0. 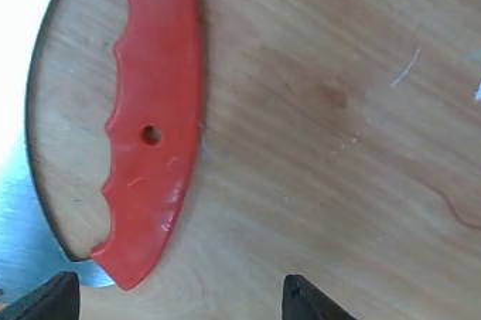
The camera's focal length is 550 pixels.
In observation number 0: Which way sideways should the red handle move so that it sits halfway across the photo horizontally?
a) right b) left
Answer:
a
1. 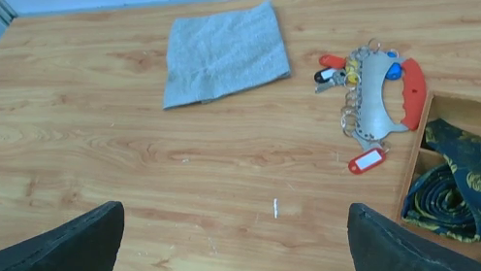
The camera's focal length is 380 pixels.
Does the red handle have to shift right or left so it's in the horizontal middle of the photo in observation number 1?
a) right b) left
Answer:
b
